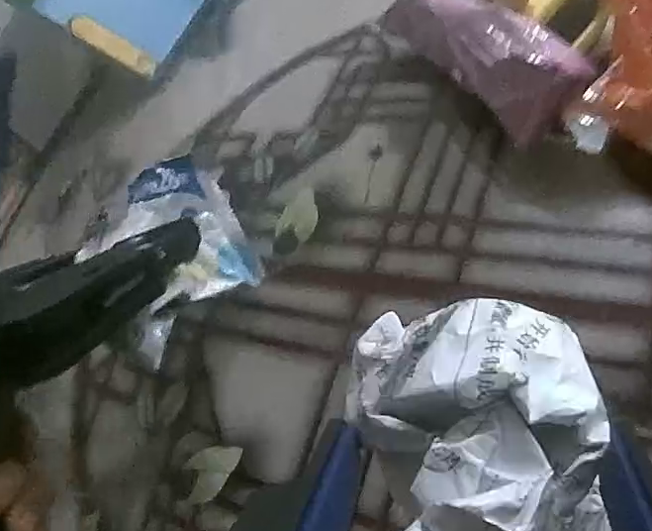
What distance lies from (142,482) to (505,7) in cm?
29.0

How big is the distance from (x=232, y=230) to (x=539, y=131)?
0.157 m

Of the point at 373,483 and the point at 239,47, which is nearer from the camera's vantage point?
the point at 373,483

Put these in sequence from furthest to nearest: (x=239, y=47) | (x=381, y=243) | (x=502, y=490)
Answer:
1. (x=239, y=47)
2. (x=381, y=243)
3. (x=502, y=490)

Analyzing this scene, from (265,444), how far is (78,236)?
247 mm

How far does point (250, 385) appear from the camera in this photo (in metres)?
0.285

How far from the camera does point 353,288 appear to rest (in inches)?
11.22

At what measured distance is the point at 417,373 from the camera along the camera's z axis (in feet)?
0.374

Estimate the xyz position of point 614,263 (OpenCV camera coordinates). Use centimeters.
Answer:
(11.8, -0.2, 23.0)

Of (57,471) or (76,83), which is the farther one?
(76,83)

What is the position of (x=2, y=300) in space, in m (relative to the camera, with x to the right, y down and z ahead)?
(-0.102, 0.010, 0.169)

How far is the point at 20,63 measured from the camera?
51.9cm

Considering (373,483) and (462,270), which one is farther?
(462,270)

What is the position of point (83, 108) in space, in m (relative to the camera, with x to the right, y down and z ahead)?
(-0.242, -0.149, 0.547)

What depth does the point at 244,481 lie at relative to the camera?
0.260 m

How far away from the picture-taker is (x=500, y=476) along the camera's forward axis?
0.100 m

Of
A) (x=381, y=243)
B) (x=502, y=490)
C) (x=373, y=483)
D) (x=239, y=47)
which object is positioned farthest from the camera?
(x=239, y=47)

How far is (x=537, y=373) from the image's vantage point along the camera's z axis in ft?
0.348

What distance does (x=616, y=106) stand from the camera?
9.09 inches

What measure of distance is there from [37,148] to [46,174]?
5.7 cm

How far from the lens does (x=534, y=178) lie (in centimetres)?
27.0

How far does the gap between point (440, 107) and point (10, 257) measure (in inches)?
14.82

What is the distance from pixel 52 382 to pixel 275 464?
0.188 metres
